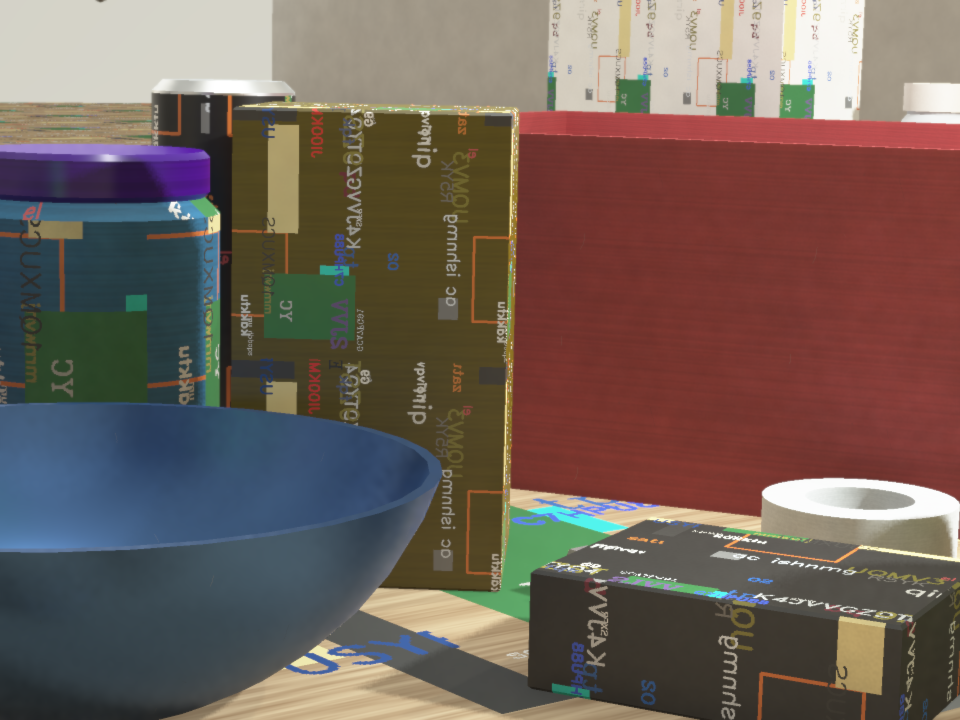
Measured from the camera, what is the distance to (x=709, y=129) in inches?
37.97

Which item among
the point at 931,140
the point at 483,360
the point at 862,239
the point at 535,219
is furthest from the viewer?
the point at 931,140

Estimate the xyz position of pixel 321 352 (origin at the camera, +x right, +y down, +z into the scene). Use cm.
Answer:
(-4.3, -0.2, 55.8)

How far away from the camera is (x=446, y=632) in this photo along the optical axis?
525 mm

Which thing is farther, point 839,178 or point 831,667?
point 839,178

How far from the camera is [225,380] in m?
0.761

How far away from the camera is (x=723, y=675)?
455mm

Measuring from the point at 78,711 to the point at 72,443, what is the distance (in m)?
0.136

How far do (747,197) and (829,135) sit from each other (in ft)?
0.983

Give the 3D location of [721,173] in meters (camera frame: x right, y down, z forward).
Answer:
(0.077, -0.059, 0.658)

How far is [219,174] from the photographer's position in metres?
0.749

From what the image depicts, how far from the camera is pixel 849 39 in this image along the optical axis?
39.74 inches

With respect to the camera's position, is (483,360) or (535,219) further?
(535,219)

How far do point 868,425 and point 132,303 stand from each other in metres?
0.232

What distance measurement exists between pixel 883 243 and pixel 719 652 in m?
0.222

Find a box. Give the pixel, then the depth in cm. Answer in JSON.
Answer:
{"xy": [387, 298], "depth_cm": 55.5}

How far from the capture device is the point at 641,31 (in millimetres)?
1048

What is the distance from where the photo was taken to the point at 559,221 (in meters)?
0.683
